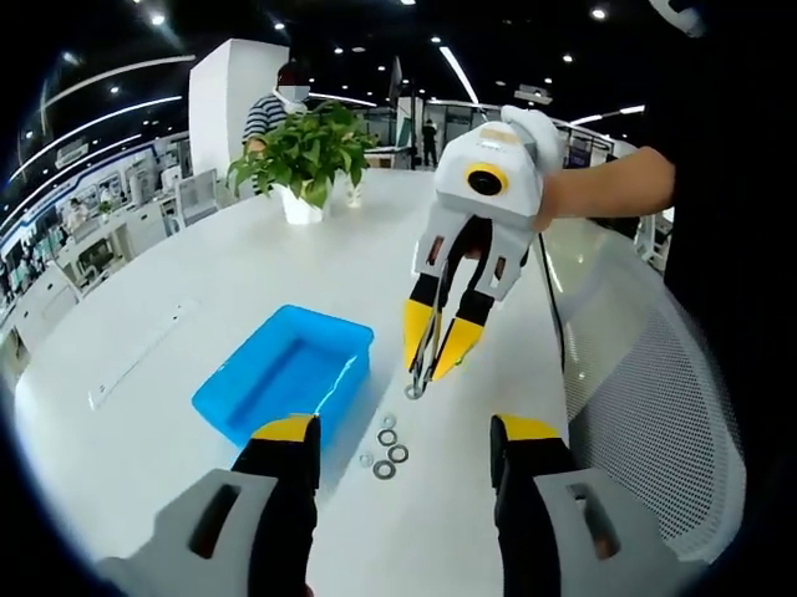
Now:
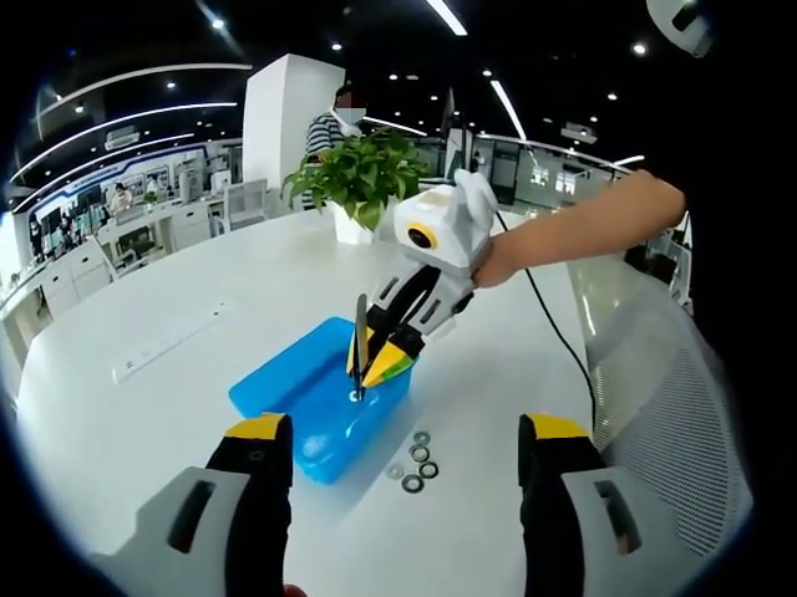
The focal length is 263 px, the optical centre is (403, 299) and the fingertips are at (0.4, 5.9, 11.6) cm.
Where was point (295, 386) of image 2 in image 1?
[258, 381]
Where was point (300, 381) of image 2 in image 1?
[262, 375]
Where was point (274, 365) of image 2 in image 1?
[233, 363]
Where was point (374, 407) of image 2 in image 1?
[336, 392]
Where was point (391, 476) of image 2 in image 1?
[362, 464]
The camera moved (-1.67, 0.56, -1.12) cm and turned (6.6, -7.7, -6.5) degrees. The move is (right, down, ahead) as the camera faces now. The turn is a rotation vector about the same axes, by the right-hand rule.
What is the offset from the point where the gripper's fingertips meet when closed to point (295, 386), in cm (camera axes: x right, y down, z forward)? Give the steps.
Match in image 1: (258, 381)
Lens distortion: too large to triangulate
Estimated depth ≈ 26.8 cm
Right of the camera ≈ -12.1 cm
Down from the camera ≈ 9.8 cm
Offset = (right, down, depth) − fingertips = (-12.1, 9.8, 26.8) − (0.4, 5.9, 11.6) = (-12.5, 3.9, 15.2) cm
Would the fingertips close on that exact spot? no
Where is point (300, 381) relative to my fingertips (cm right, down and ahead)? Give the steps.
Match in image 1: (262, 375)
Lens distortion: too large to triangulate
Estimated depth ≈ 27.4 cm
Right of the camera ≈ -11.7 cm
Down from the camera ≈ 9.4 cm
Offset = (right, down, depth) − fingertips = (-11.7, 9.4, 27.4) − (0.4, 5.9, 11.6) = (-12.1, 3.5, 15.8) cm
Would the fingertips close on that exact spot? no
